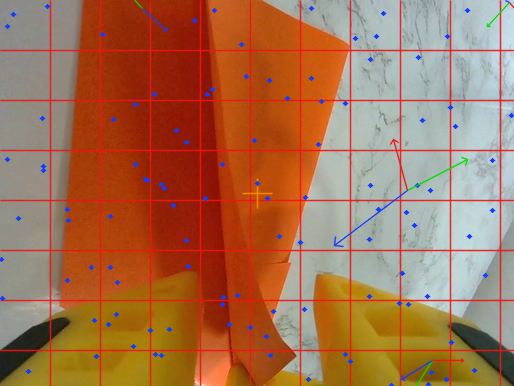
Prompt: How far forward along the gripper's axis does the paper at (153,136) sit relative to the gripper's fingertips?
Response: 0.7 in.

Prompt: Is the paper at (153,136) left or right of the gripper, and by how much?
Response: 1.2 in left.

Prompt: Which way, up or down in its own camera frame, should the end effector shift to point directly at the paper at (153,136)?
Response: Up.

